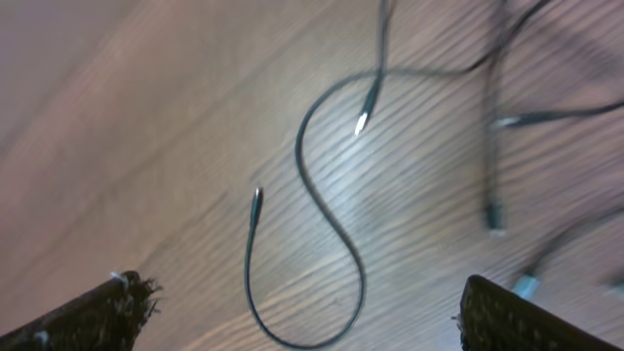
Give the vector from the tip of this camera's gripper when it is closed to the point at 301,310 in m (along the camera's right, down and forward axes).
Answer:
(-0.007, 0.107, 0.234)

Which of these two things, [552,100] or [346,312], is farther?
[346,312]

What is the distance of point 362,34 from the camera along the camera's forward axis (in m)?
0.302

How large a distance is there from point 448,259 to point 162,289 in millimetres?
323

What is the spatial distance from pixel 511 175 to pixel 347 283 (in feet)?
0.586

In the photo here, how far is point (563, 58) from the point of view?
0.258m

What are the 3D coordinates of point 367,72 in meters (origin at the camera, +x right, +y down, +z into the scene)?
(0.055, -0.097, 0.302)

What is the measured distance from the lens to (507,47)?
10.59 inches

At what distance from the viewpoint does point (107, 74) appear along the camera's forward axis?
39.0 cm

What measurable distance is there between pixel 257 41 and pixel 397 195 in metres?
0.213

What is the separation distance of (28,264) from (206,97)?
0.364 metres

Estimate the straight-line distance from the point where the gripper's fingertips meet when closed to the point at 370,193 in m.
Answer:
0.219

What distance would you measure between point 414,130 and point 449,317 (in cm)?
17.5

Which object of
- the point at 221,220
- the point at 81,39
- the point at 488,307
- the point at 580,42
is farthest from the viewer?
the point at 81,39

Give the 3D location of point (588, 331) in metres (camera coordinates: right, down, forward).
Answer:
(0.230, 0.130, 0.259)

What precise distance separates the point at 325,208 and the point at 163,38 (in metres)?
0.271

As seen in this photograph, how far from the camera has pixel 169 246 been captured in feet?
1.225

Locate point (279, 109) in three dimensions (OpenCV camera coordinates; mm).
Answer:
(-31, -67, 328)

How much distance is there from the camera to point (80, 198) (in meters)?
0.410

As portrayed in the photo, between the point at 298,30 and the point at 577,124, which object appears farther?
the point at 298,30

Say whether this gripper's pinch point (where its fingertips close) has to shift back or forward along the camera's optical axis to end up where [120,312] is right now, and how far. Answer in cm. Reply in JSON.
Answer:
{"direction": "back", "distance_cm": 1.8}

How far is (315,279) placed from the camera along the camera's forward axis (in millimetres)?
324

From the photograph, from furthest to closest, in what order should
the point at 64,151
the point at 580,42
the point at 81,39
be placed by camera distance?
the point at 64,151
the point at 81,39
the point at 580,42

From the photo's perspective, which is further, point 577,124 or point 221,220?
point 221,220

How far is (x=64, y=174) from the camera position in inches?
16.40

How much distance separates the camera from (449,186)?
285 millimetres

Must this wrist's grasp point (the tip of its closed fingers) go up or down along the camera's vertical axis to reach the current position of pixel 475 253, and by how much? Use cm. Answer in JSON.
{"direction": "down", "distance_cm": 3.6}
